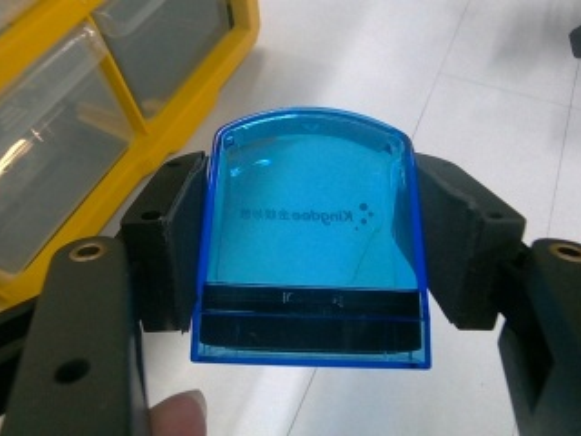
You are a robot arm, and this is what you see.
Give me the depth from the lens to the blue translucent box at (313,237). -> 9.4cm from the camera.
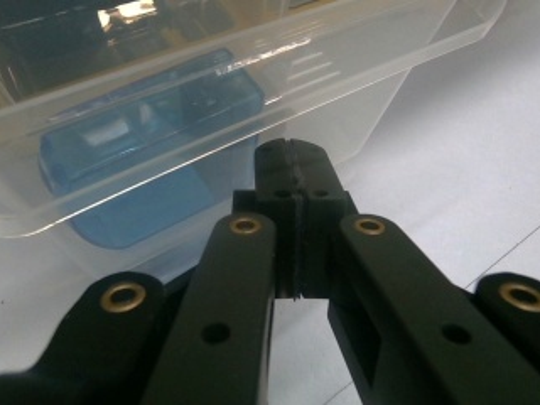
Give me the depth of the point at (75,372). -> 4.9cm from the camera.
